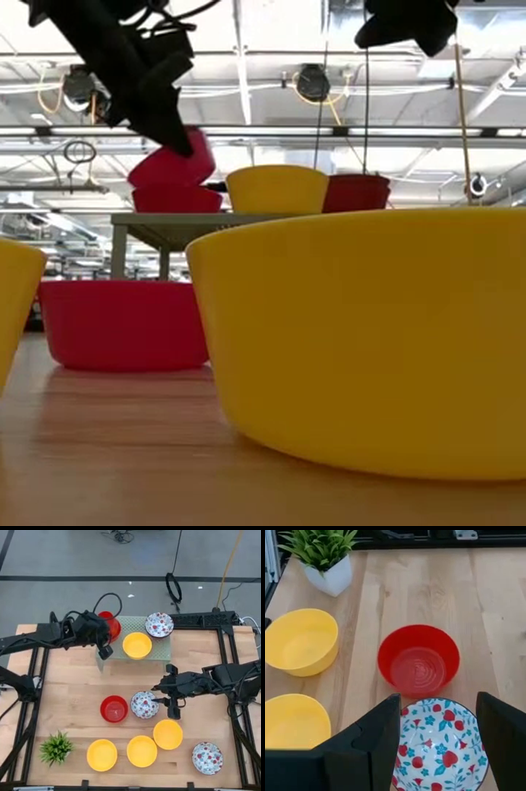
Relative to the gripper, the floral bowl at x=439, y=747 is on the right.
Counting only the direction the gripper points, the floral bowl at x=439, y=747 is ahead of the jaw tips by 0.152 meters.
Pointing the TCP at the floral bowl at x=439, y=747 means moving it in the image down.
